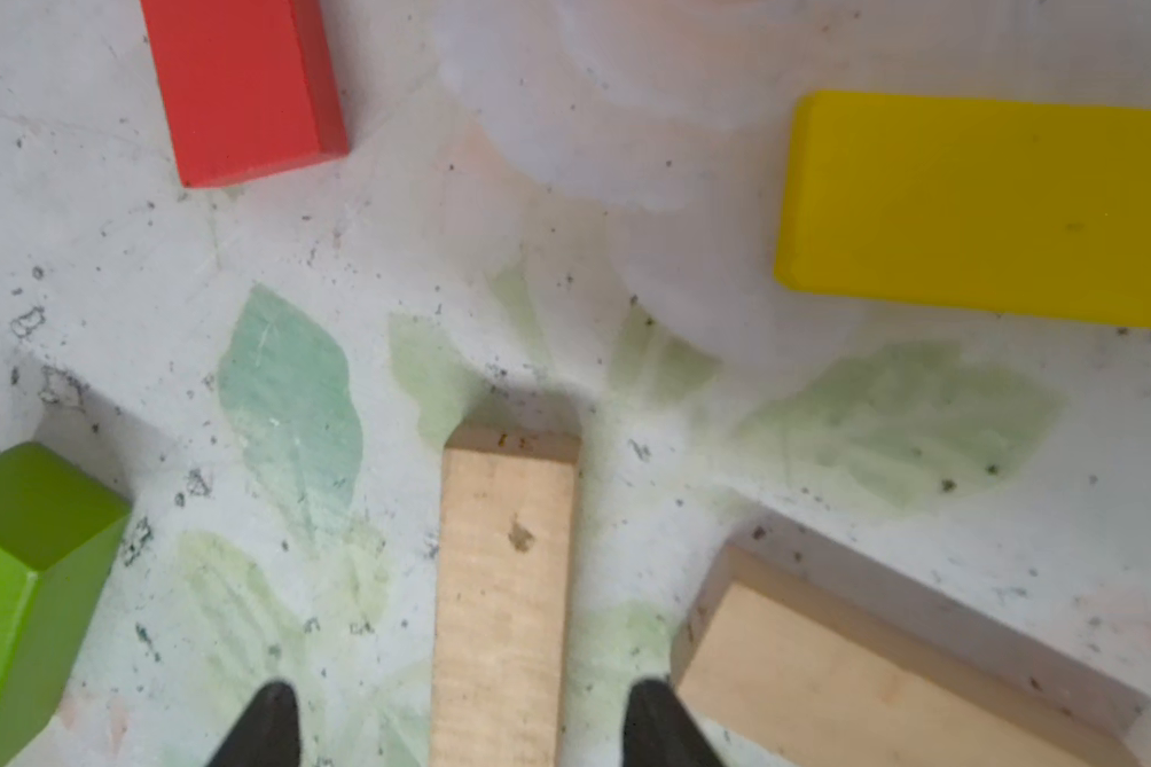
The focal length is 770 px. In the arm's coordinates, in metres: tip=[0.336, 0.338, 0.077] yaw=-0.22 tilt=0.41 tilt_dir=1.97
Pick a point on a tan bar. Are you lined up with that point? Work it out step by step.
Tan bar: at (501, 629)
Where the gripper would land: (519, 540)
Offset right in the image ≈ -0.002 m
Offset up in the image ≈ -0.017 m
Image right, in the arm's axes = (cos(yaw), sin(yaw)) = (cos(-0.22), sin(-0.22)) = (0.976, -0.218)
Image up, in the arm's axes = (-sin(yaw), cos(yaw)) = (0.218, 0.976)
Move = offset right * image right + offset up * image up = -0.002 * (0.976, -0.218) + (-0.017) * (0.218, 0.976) = (-0.006, -0.016) m
New position = tip + move = (0.336, 0.338) + (-0.006, -0.016) = (0.330, 0.322) m
Distance to move = sqrt((-0.006)^2 + (-0.016)^2) = 0.017 m
Lined up (within 0.02 m)? 0.017 < 0.02, so yes
